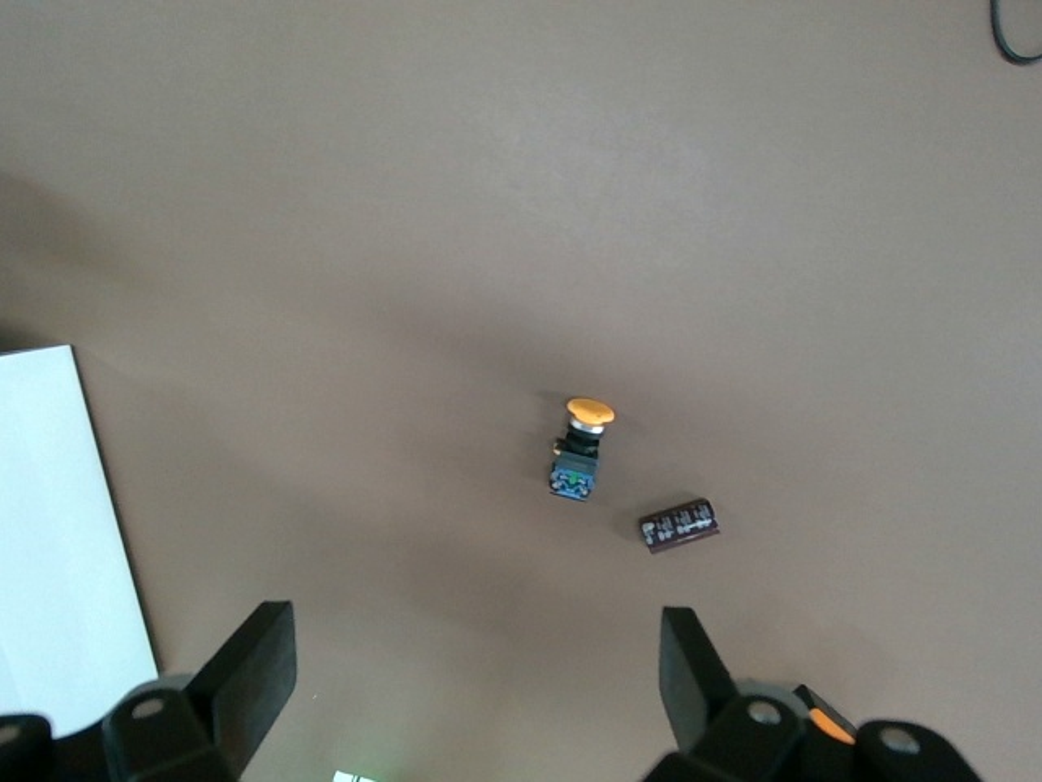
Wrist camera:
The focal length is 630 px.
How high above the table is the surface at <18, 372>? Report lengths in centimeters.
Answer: 6.0 centimeters
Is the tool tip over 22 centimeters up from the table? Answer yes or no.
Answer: yes
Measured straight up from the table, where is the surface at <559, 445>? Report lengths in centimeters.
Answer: 1.9 centimeters
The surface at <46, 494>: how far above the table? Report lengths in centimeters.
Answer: 6.7 centimeters
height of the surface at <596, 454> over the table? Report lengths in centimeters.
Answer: 2.2 centimeters
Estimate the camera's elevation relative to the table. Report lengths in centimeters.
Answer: 52.4 centimeters
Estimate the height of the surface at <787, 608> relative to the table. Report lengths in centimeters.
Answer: 0.0 centimeters
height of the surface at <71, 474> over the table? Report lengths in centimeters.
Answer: 3.8 centimeters
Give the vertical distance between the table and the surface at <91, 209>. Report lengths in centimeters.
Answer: 0.0 centimeters
